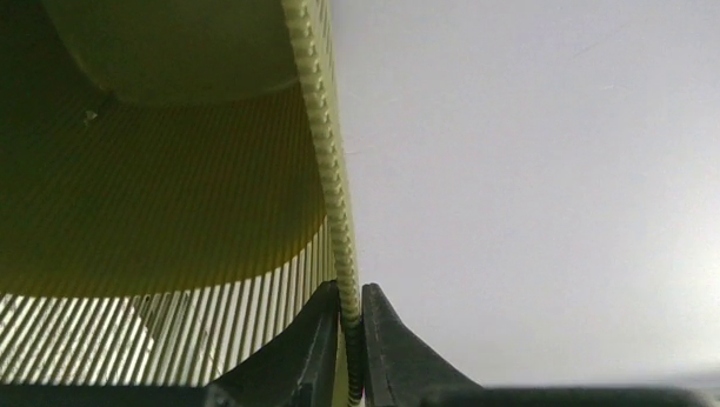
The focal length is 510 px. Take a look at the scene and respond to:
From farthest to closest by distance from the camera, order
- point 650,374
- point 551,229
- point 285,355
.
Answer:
point 650,374
point 551,229
point 285,355

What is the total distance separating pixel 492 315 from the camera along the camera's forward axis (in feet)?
1.87

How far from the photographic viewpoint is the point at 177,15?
327mm

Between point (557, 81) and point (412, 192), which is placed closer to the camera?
point (557, 81)

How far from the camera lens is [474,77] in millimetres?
428

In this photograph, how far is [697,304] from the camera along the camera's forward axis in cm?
56.5

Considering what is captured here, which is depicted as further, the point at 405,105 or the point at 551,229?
the point at 551,229

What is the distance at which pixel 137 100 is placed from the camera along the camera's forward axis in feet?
1.12

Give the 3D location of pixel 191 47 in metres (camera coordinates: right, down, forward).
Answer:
(-0.110, -0.102, 0.334)

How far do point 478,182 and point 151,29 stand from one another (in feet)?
1.00

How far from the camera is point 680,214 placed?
1.638 feet

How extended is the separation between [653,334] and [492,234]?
0.26m

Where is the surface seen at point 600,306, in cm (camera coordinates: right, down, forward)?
(27.3, 11.7, 56.6)

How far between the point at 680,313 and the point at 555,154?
27.7 cm

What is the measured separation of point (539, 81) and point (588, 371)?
394 mm

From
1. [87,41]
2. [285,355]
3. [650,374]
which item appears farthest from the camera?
[650,374]

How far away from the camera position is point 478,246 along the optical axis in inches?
20.42

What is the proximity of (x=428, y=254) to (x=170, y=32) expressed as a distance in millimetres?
321

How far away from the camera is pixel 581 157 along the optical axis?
0.47 metres

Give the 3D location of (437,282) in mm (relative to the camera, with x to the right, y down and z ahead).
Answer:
(83, 86, 545)

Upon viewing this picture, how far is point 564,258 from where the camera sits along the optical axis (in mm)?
528

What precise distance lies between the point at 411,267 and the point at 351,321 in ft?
1.37
